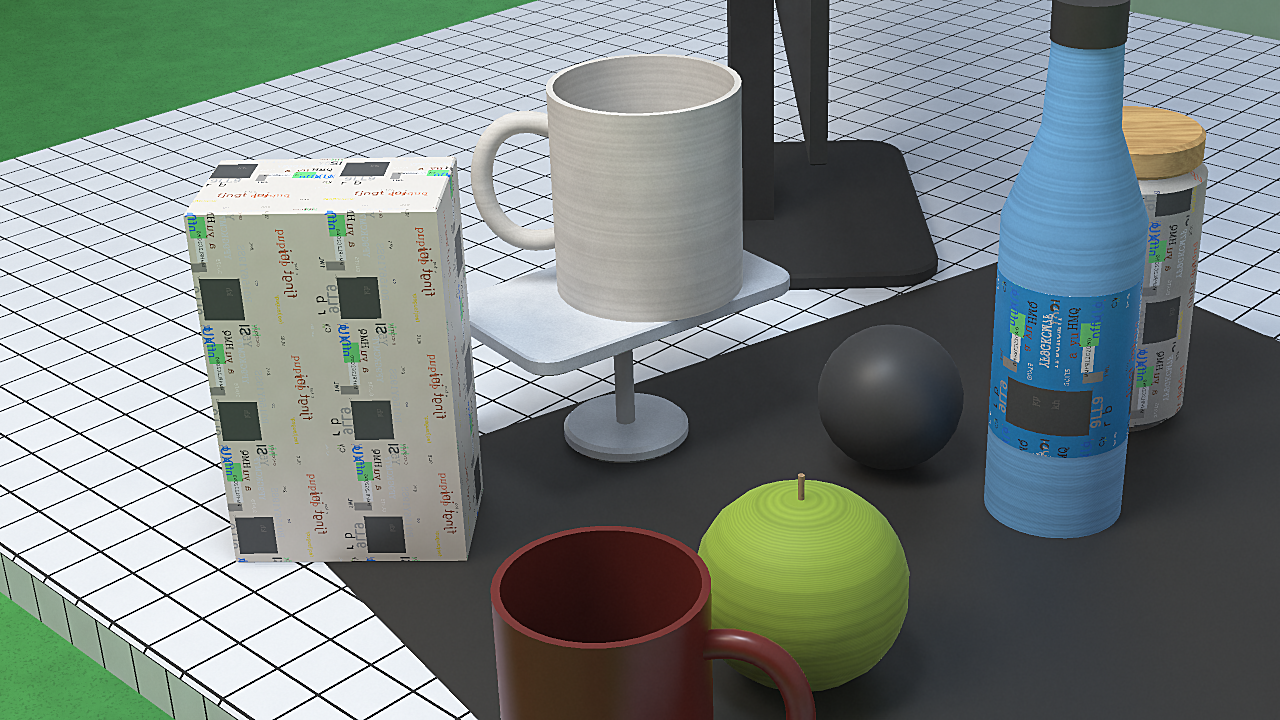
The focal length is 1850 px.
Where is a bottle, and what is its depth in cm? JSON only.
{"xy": [1068, 293], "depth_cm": 75.2}
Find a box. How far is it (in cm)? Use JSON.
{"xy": [339, 357], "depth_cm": 76.0}
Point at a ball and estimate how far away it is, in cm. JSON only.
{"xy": [890, 397], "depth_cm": 82.1}
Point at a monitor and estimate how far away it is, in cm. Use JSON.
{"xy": [835, 202], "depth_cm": 113.5}
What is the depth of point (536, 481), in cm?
86.2
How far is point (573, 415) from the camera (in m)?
0.902
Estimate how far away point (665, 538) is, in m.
0.641
